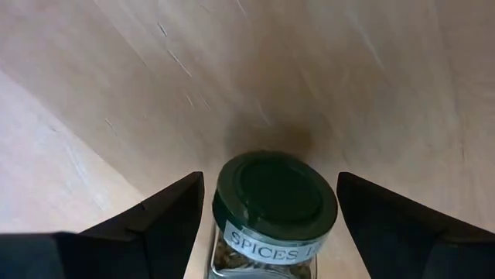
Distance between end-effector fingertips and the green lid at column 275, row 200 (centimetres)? 3 centimetres
